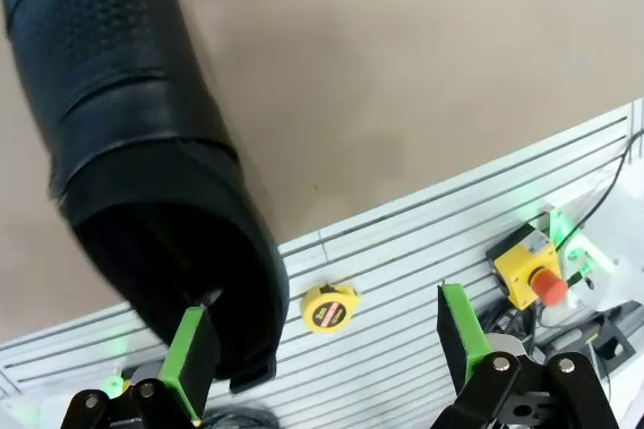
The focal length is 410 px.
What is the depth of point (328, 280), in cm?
45.5
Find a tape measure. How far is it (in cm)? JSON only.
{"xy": [328, 306], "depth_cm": 44.6}
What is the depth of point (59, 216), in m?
0.212
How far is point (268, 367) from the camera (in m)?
0.164
